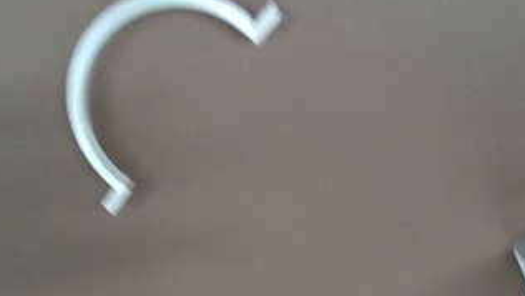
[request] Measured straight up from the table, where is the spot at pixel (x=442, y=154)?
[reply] 0.0 cm.
